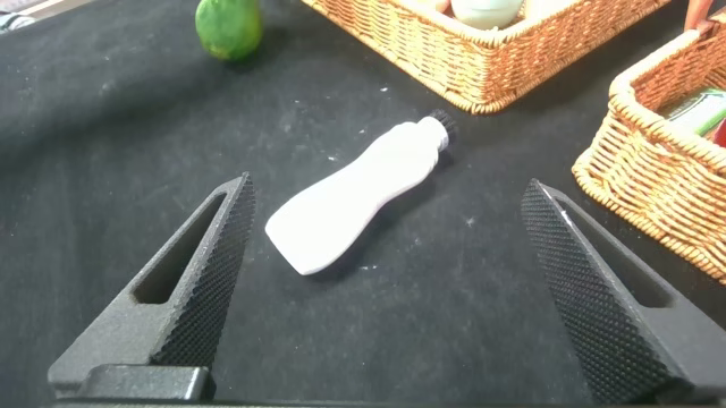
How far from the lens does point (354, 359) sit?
0.201 m

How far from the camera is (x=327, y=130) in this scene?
31.4cm

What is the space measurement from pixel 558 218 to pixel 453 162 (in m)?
0.175

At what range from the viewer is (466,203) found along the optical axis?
0.252m

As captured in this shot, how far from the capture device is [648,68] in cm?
20.9

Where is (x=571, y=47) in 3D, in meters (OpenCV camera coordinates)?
(0.177, -0.135, 0.307)

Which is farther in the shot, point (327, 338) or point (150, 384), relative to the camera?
point (327, 338)

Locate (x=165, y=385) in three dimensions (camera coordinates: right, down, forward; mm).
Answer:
(-33, 30, 62)

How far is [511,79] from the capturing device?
28.9cm

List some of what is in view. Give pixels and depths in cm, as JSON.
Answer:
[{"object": "white bottle", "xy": [357, 198], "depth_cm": 23.1}]

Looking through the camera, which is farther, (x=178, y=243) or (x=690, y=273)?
(x=690, y=273)

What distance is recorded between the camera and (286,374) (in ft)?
0.661

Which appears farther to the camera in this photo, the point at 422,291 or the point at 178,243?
the point at 422,291

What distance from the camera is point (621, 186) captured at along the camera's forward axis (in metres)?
0.221

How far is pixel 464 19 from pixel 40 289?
1.373ft

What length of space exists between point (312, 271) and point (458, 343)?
0.092 m

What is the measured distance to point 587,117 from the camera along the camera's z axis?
283 millimetres

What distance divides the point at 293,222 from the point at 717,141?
240mm
